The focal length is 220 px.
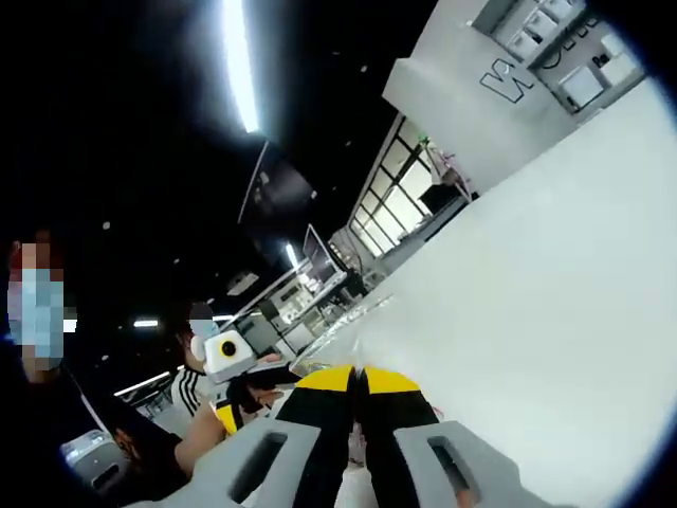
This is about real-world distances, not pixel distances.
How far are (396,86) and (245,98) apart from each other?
1.942 meters

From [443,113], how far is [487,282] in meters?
2.690

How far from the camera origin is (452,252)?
49.0cm

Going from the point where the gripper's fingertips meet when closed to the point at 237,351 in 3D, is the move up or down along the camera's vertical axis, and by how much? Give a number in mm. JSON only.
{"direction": "down", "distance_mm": 67}

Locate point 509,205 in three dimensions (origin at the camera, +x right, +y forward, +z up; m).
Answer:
(0.366, 0.408, 0.130)

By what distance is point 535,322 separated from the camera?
0.108 metres

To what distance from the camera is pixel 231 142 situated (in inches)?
78.86

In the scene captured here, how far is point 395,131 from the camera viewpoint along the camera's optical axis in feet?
11.732

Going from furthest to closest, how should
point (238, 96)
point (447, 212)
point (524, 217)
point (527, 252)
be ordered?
point (447, 212)
point (238, 96)
point (524, 217)
point (527, 252)

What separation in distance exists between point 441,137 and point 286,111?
1893 millimetres

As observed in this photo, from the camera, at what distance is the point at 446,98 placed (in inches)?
72.95

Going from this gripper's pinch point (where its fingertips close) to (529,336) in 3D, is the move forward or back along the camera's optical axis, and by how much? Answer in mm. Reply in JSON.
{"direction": "back", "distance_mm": 23}

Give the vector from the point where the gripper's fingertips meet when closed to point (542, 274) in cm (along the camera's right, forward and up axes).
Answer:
(15.4, 1.2, 4.5)

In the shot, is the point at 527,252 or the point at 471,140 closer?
the point at 527,252

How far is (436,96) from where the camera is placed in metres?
1.931

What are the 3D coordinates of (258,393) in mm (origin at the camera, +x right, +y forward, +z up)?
(-136, 271, -194)

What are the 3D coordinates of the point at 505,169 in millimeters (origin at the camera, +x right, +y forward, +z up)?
(1676, 1844, 1004)

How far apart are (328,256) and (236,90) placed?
168.5 centimetres

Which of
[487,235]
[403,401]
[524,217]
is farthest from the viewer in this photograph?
[487,235]

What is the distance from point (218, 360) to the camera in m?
0.238

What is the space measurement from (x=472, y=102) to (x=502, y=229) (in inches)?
92.69

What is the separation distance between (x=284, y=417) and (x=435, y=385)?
12.3 cm

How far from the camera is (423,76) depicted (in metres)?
1.848

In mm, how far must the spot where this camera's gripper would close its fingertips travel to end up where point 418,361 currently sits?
95

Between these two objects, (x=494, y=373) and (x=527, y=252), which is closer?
(x=494, y=373)

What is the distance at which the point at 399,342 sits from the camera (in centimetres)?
27.3
